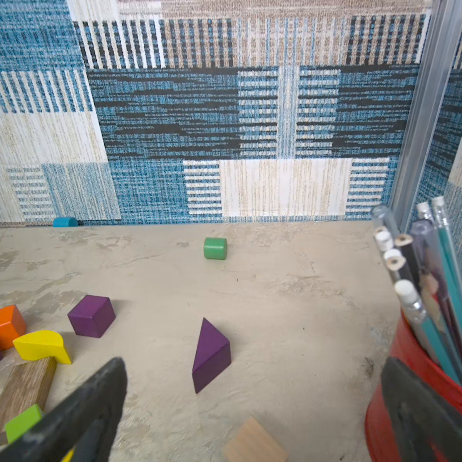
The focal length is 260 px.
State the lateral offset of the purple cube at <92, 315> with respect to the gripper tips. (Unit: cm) left by 17.1 centimeters
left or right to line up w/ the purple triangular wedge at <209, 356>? left
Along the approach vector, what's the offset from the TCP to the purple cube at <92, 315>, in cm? 14.0 centimeters
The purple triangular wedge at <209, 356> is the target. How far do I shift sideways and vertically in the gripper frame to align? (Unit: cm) left by 4.1 centimeters and down by 10.7 centimeters
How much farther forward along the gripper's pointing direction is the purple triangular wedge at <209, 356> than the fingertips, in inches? 3.7 inches
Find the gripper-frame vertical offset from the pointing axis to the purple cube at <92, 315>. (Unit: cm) down by 10.8 centimeters
